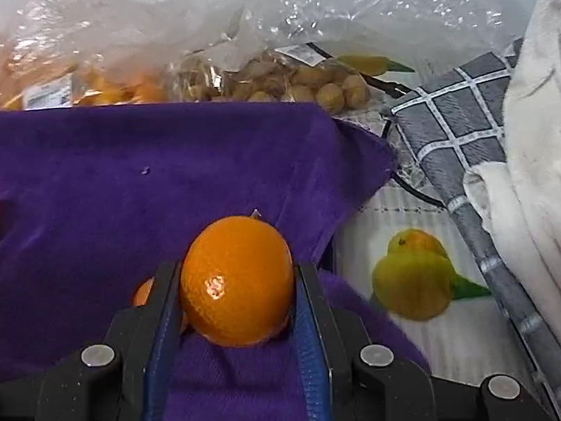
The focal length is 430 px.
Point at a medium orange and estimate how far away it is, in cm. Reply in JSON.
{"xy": [236, 280], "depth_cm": 10.7}
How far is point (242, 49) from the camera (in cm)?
32.8
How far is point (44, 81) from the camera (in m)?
0.362
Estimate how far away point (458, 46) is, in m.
0.297
